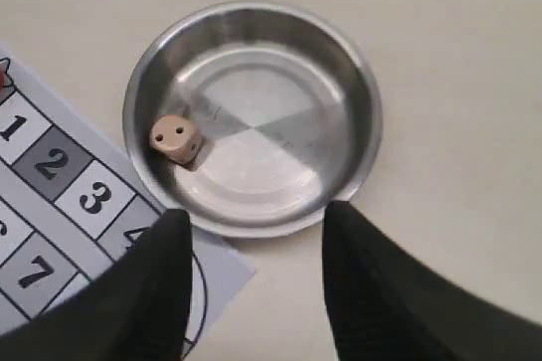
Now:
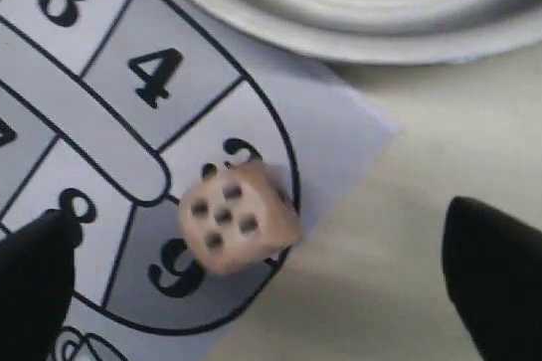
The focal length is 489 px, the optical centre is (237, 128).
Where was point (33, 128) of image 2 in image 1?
[64, 267]
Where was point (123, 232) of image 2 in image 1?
hidden
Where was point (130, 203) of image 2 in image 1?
hidden
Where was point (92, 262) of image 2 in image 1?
hidden
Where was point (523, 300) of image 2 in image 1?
on the gripper
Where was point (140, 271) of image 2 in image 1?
hidden
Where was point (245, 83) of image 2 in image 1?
hidden
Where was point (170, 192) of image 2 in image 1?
hidden
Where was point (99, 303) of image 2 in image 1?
out of view
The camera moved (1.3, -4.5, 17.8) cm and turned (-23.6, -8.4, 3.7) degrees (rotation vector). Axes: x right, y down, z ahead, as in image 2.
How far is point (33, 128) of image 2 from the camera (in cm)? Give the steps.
Same point in image 1: (64, 267)
Lens distortion: small
Without the rotation = (64, 267) rotated by (23.6, 8.4, -3.7) degrees = (148, 68)
Shift in x = 148 − 33 = 115 px
Pixels from centre = 148 − 237 = -89 px
Depth = (focal length × move right − pixels from centre × move ahead) ÷ shift = (489 × 1.3 − (-89) × 17.8) ÷ 115 = (635.7 − (-1584.2)) ÷ 115 = 2219.9 ÷ 115 = 19.3 cm
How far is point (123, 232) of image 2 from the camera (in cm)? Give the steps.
Same point in image 1: hidden, so can't triangulate
Depth ≈ 18.2 cm
